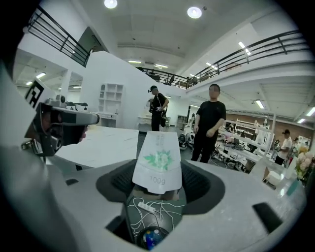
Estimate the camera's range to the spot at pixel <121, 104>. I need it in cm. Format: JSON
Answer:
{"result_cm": 269}
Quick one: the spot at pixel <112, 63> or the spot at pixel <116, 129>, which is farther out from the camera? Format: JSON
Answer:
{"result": "spot at pixel <112, 63>"}
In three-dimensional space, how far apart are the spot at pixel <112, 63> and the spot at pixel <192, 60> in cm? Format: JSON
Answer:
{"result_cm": 503}
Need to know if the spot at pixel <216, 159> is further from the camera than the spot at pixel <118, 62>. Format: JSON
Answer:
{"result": false}
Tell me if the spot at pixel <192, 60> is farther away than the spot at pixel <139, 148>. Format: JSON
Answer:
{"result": true}
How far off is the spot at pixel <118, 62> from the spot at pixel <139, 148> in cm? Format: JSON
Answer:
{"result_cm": 353}
